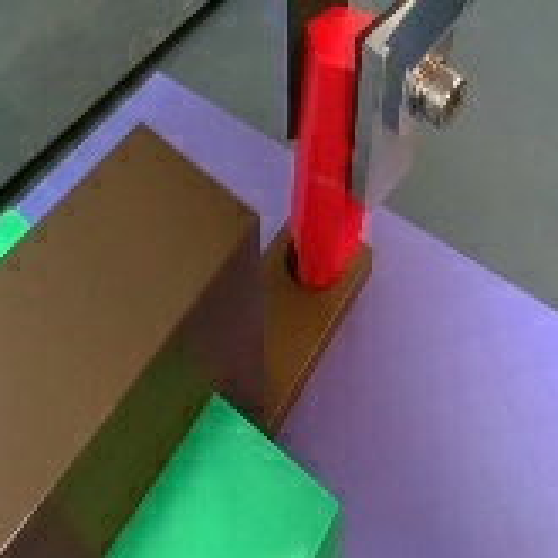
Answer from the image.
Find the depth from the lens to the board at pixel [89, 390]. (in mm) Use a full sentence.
The photo places the board at pixel [89, 390] at a depth of 85 mm.
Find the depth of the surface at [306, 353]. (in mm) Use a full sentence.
The photo places the surface at [306, 353] at a depth of 164 mm.
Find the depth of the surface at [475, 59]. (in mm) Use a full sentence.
The photo places the surface at [475, 59] at a depth of 328 mm.
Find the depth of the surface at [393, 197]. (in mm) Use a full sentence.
The photo places the surface at [393, 197] at a depth of 277 mm.
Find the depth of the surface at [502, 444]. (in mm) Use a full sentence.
The photo places the surface at [502, 444] at a depth of 153 mm.
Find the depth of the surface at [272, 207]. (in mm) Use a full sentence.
The photo places the surface at [272, 207] at a depth of 205 mm.
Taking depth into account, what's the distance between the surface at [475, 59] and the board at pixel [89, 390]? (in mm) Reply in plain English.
Straight-line distance, the surface at [475, 59] to the board at pixel [89, 390]: 312 mm.
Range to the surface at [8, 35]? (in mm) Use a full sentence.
The camera sees the surface at [8, 35] at a depth of 298 mm.
